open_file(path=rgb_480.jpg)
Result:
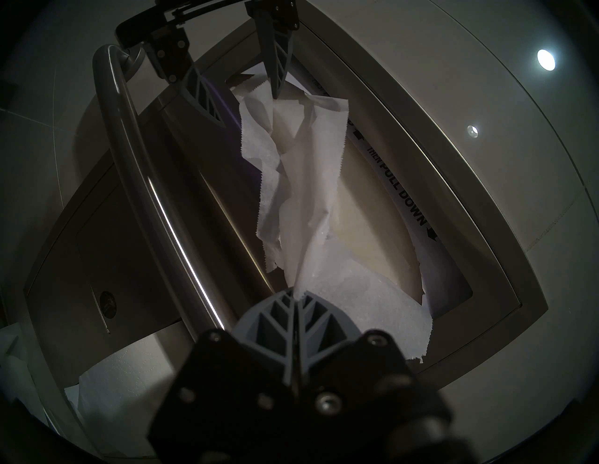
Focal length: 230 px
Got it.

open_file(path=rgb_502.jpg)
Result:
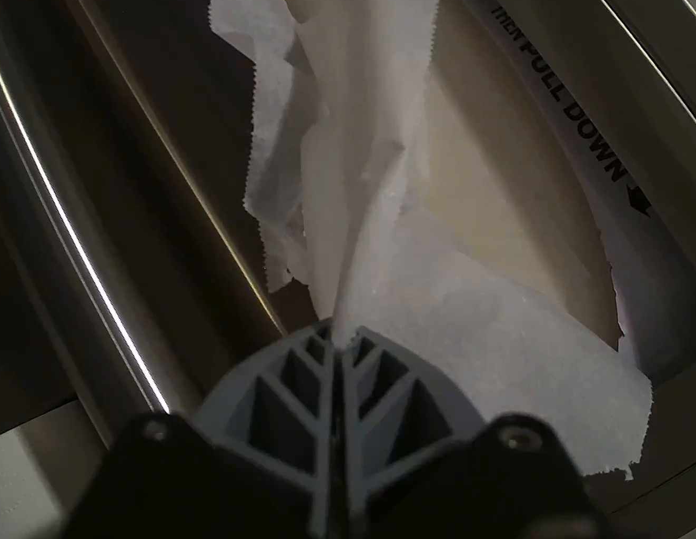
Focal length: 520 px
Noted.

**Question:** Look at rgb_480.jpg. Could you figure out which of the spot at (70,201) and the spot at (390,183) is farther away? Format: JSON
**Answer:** {"answer": "spot at (70,201)"}

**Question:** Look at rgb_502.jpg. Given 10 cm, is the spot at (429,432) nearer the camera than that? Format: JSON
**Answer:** {"answer": true}

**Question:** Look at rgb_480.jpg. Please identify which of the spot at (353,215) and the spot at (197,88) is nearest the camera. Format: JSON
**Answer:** {"answer": "spot at (197,88)"}

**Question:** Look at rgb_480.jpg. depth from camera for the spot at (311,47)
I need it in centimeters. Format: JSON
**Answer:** {"answer_cm": 21.7}

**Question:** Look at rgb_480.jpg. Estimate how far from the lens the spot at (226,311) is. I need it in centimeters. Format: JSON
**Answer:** {"answer_cm": 17.3}

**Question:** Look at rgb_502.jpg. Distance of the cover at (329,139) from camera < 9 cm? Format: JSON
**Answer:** {"answer": false}

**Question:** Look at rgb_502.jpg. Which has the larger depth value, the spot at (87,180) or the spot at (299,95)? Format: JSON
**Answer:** {"answer": "spot at (87,180)"}

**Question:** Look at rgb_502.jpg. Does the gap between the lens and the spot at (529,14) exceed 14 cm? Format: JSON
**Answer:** {"answer": true}

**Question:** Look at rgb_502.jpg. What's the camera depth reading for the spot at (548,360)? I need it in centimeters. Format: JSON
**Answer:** {"answer_cm": 16.4}

